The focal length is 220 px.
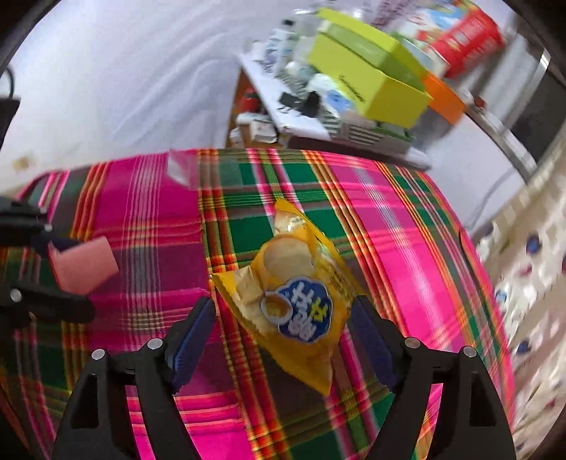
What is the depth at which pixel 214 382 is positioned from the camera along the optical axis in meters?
0.12

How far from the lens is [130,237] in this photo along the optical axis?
0.492ft

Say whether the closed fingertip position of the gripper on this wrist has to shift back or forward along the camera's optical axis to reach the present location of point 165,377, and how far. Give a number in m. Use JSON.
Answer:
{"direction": "back", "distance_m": 0.072}

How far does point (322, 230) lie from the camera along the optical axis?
214 mm

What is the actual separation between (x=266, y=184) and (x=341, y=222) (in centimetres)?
8.8

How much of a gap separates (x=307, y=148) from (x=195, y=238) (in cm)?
30.7

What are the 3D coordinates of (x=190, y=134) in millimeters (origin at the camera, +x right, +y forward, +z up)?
(-463, 937, 533)

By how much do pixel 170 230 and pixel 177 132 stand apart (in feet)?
3.27

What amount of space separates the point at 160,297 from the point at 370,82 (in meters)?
0.41

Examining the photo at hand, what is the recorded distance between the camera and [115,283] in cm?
12.8

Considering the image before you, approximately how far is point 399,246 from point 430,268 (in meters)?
0.06

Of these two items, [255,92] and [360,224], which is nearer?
[360,224]

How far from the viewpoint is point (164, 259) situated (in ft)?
0.50

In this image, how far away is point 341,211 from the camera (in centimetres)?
23.6

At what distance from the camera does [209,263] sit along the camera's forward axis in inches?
6.36

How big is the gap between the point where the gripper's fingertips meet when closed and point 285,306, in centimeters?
1.6

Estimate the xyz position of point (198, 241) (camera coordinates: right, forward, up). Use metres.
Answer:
(-0.068, 0.168, -0.001)

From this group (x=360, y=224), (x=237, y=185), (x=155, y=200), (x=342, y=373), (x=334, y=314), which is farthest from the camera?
(x=360, y=224)

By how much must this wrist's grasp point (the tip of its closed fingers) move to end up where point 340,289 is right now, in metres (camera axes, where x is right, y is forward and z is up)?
(0.036, 0.003, 0.005)

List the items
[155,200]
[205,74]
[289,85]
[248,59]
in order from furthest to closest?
1. [205,74]
2. [248,59]
3. [289,85]
4. [155,200]

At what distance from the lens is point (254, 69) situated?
1.668 ft

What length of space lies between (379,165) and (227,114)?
0.88 meters

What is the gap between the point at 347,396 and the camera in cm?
13.3

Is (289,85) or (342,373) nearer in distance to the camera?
(342,373)

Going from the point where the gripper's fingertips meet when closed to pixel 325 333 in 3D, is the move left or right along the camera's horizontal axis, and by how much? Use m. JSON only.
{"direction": "right", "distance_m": 0.023}

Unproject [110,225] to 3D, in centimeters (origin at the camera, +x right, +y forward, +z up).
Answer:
(-15.3, 14.9, 1.4)

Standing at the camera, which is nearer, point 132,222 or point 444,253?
point 132,222
